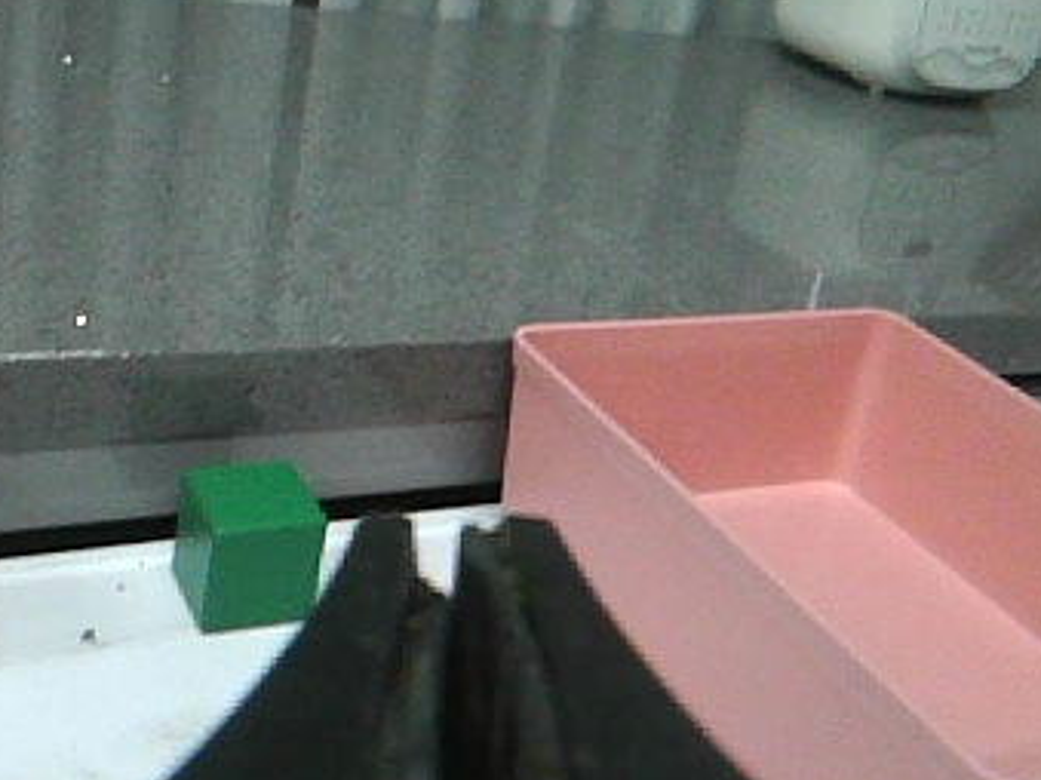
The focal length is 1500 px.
Prompt: Can you tell how far the green cube @ [247, 520] is from the camera, in mm? Leave out the unit.
Response: 605

Prompt: How wide do my fingers need to spread to hold the green cube @ [247, 520], in mm? Leave out the unit.
Response: 63

